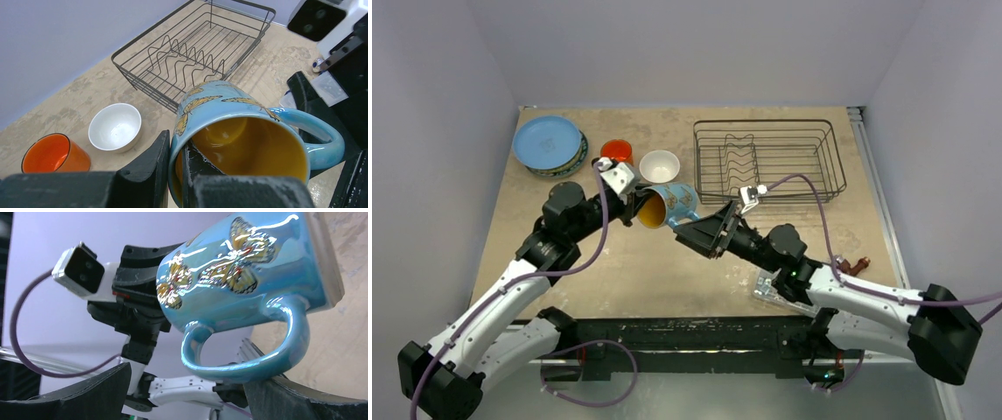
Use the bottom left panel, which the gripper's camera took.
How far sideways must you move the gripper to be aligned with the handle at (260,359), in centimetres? 3.8 cm to the right.
